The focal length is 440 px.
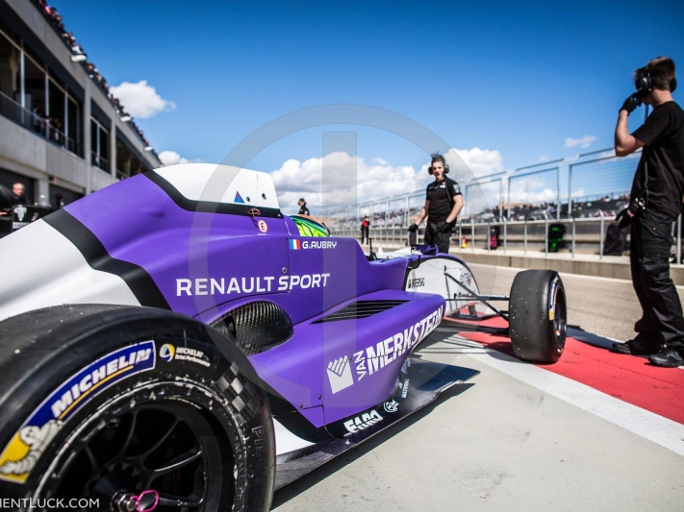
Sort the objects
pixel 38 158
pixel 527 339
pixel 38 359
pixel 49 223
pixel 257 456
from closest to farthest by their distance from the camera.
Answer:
pixel 38 359, pixel 257 456, pixel 49 223, pixel 527 339, pixel 38 158

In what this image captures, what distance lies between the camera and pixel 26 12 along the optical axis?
564 inches

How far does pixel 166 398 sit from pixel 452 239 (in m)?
15.8

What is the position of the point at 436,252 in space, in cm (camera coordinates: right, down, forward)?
(86, -3, 405)

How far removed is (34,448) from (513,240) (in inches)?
538

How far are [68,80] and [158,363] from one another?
23.4 m

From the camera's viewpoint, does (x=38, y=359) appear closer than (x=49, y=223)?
Yes

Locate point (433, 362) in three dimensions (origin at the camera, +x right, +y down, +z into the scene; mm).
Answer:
(634, 742, 3081)

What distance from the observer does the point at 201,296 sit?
179cm

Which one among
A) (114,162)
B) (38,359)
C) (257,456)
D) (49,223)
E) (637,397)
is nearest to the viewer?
(38,359)

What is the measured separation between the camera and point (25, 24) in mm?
14432

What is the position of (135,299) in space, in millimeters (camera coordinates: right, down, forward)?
(-732, 153, 1571)

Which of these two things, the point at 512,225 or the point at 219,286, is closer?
the point at 219,286

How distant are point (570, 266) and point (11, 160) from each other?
16.1 meters

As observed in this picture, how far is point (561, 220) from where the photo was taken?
10.9 metres

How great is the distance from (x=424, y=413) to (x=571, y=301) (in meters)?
4.82

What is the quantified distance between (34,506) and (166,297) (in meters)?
0.90

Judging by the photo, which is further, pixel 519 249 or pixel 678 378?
pixel 519 249

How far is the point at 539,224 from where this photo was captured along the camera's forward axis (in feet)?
39.3

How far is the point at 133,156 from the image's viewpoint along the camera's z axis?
4027 centimetres

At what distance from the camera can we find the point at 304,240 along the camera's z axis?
88.5 inches

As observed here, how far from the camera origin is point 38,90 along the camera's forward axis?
1787cm

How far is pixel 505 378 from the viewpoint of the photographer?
9.89 ft
